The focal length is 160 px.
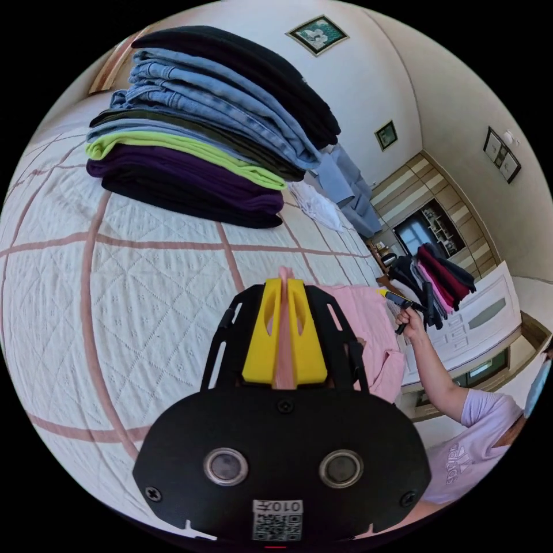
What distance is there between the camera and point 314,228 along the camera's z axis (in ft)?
1.662

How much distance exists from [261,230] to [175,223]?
6.52 inches

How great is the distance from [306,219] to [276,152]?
1.010 ft

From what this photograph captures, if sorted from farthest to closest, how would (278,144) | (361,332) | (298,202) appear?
(298,202)
(361,332)
(278,144)

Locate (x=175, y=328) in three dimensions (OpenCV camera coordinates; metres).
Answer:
(-0.102, 0.046, 0.139)

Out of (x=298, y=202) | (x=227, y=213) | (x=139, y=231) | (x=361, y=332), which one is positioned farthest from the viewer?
(x=298, y=202)

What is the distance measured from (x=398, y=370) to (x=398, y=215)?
11.670ft

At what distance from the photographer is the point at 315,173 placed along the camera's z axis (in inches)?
67.78

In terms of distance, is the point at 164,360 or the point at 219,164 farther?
the point at 219,164

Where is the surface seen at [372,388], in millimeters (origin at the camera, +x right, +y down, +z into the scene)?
(209, 235, 275)

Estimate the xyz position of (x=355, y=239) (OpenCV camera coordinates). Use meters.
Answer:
(0.423, -0.229, 0.808)

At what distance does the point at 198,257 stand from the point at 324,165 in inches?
83.65

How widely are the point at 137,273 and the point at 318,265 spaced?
359mm

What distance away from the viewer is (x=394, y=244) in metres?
2.819

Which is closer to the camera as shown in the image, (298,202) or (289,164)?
(289,164)

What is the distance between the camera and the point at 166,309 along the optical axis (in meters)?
0.142

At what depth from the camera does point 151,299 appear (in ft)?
0.444

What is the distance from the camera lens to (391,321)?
1.943 feet

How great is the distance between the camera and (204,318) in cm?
16.4

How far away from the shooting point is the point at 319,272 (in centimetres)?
37.2

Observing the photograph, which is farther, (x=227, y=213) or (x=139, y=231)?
(x=227, y=213)

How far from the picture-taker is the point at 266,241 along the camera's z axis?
0.307 meters

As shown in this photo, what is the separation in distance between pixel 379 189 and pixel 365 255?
3.242 meters
